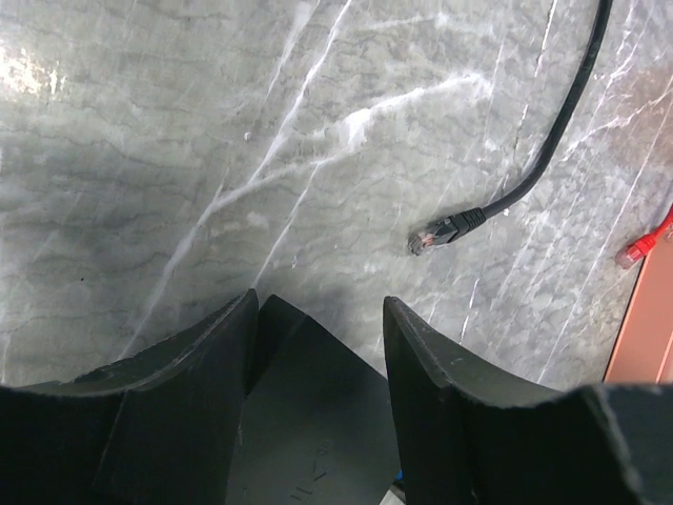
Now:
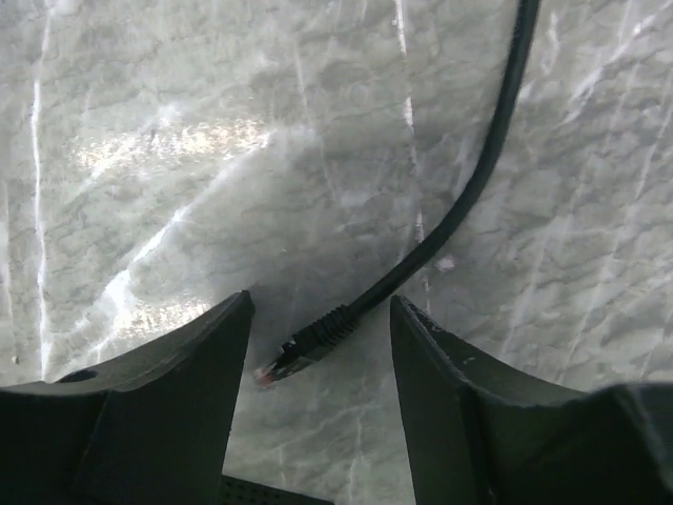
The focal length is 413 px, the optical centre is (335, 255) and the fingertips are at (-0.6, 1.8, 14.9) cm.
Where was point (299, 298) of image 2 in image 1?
[445, 195]
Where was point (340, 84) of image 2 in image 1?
[510, 73]
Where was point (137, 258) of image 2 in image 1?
[379, 105]
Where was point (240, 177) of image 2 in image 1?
[454, 91]
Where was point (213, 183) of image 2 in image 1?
[441, 85]
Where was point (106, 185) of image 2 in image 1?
[389, 37]
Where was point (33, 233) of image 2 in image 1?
[326, 33]
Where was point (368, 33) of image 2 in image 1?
[528, 55]
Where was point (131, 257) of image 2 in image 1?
[377, 102]
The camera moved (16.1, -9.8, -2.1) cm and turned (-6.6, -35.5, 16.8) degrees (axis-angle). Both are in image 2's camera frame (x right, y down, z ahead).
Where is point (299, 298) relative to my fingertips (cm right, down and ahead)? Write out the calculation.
Same point in image 1: (445, 195)
Lens distortion: small
Corrected for the turn = (445, 195) rotated by (6.6, 35.5, -16.8) degrees = (790, 4)
Shift in x = 790 - 299 = 491 px
Pixels from centre = 790 - 335 = 455 px
Depth = (focal length × move right - pixels from centre × move ahead) / shift = (413 × 16.1 - 455 × (-2.1)) / 491 = (6649.3 - (-955.5)) / 491 = 7604.8 / 491 = 15.5 cm
Right of the camera = (x - centre x) × depth / focal length = (299 - 335) × 15.5 / 413 = -1.4 cm
Down from the camera = (y - centre y) × depth / focal length = (298 - 255) × 15.5 / 413 = 1.6 cm
From the fingertips = (right, down, depth) - fingertips = (-1.4, 1.6, 15.5) - (-0.6, 1.8, 14.9) = (-0.8, -0.2, 0.6) cm
Between the fingers? yes
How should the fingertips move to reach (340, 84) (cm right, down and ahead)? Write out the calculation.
Same point in image 1: (510, 73)
Lens distortion: small
Corrected for the turn = (510, 73) rotated by (6.6, 35.5, -16.8) degrees = (895, -278)
Shift in x = 895 - 340 = 555 px
Pixels from centre = 895 - 335 = 560 px
Depth = (focal length × move right - pixels from centre × move ahead) / shift = (413 × 16.1 - 560 × (-2.1)) / 555 = (6649.3 - (-1176)) / 555 = 7825.3 / 555 = 14.1 cm
Right of the camera = (x - centre x) × depth / focal length = (340 - 335) × 14.1 / 413 = 0.2 cm
Down from the camera = (y - centre y) × depth / focal length = (84 - 255) × 14.1 / 413 = -5.8 cm
From the fingertips = (right, down, depth) - fingertips = (0.2, -5.8, 14.1) - (-0.6, 1.8, 14.9) = (0.8, -7.6, -0.8) cm
Between the fingers? no
